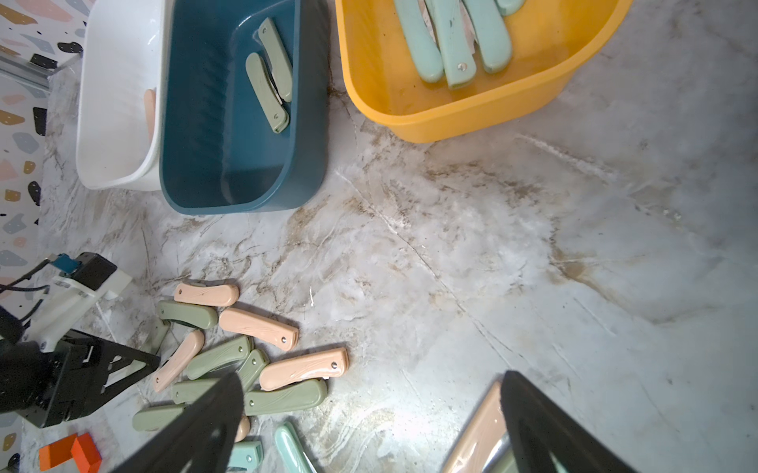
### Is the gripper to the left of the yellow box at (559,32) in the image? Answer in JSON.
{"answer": true}

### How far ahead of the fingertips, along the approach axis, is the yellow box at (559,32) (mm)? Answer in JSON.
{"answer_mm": 175}

